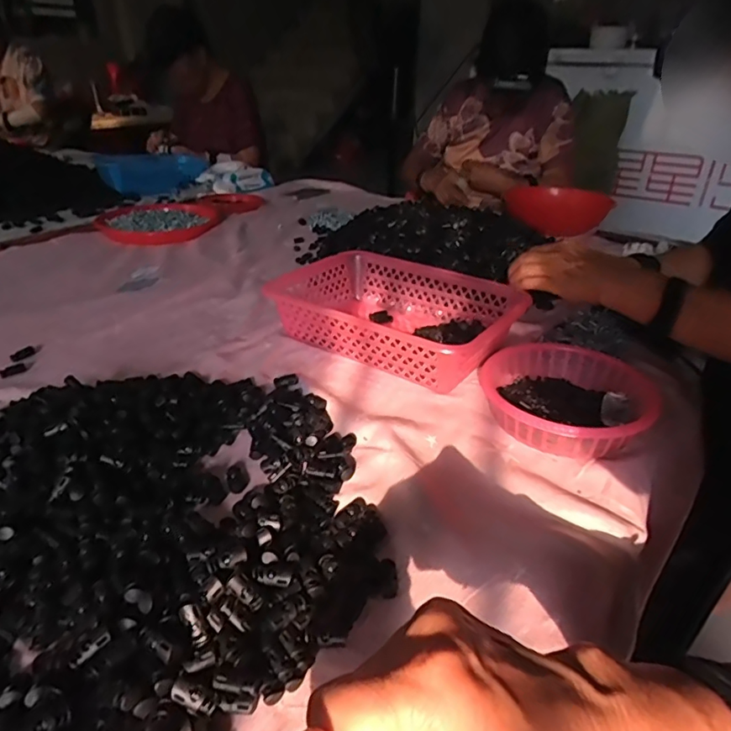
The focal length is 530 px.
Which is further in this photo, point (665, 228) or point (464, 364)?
point (665, 228)

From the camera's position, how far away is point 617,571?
40.1 cm

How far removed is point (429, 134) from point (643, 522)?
1.203m

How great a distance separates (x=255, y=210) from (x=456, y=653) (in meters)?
1.199

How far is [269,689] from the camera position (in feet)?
1.036

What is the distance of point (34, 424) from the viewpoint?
44.7 cm

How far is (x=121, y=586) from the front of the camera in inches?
13.99

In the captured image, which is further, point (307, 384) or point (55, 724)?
point (307, 384)

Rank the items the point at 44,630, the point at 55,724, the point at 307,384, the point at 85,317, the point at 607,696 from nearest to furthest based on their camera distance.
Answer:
the point at 607,696, the point at 55,724, the point at 44,630, the point at 307,384, the point at 85,317

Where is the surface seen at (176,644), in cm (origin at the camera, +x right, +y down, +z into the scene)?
(-11.4, 16.9, 32.1)

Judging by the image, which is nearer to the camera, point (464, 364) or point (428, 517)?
point (428, 517)

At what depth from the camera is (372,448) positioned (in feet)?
1.670

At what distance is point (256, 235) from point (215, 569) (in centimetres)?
83.2

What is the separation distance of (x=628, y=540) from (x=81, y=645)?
15.48 inches

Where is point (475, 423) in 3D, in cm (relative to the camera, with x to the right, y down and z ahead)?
(11.5, 6.0, 55.3)

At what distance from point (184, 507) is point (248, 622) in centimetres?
13.5

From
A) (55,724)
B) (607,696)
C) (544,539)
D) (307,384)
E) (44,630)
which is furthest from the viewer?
(307,384)

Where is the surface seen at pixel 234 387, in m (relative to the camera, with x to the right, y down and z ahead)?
(-0.146, 0.025, 0.592)

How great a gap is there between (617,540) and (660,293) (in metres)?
0.320

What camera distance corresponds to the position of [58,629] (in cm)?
34.4

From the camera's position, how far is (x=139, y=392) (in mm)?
524

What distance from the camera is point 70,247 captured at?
3.260 ft

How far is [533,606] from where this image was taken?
1.222 feet
